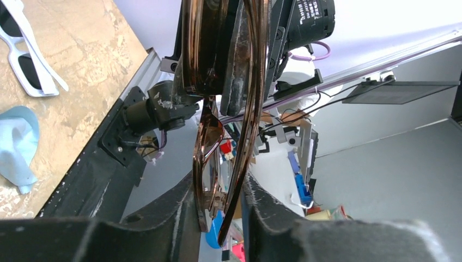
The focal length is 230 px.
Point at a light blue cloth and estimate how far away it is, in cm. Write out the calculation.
Position in the image: (18, 119)
Edges: (19, 106), (19, 190)
Size in pixels = 190 - 106 = 84 px
True size ≈ 9.9 cm
Distance = focal length · true size / size in pixels = 230 · 9.9 / 84 = 27.1 cm
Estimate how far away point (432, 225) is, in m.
2.144
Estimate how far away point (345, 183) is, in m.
2.726
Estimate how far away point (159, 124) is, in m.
0.446
